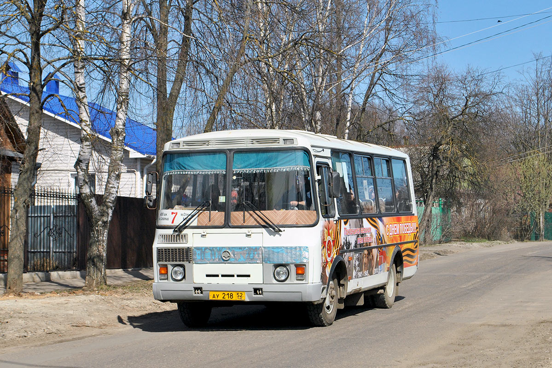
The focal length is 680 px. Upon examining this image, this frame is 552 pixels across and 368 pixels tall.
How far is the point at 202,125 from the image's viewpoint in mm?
15938

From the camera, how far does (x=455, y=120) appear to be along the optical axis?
3334 centimetres

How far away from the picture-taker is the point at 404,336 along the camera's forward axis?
935cm

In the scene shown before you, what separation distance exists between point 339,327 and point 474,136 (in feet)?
83.5

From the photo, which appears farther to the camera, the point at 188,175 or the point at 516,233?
the point at 516,233

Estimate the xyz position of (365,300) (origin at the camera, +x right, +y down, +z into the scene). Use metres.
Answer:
(1.76, 2.31, 13.51)

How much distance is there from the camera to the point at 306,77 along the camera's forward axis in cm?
2081

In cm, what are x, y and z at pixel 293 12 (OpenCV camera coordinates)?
(43, -418, 1666)

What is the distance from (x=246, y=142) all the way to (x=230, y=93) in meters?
5.84

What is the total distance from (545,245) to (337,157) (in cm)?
2971

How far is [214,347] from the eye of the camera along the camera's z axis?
28.4 ft

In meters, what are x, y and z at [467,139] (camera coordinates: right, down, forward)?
(9.45, -2.21, 33.84)

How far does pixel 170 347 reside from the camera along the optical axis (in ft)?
28.5

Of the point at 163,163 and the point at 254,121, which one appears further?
the point at 254,121

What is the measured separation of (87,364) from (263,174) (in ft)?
12.0

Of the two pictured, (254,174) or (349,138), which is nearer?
(254,174)

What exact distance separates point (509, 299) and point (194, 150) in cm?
734

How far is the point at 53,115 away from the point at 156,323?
1817 centimetres

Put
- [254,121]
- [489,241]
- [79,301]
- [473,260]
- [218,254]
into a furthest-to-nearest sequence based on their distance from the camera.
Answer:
[489,241], [473,260], [254,121], [79,301], [218,254]

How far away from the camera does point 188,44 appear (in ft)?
48.6

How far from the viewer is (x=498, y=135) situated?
1505 inches

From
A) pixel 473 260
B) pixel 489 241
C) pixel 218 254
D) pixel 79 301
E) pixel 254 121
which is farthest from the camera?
pixel 489 241

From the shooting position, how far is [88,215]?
48.2 feet
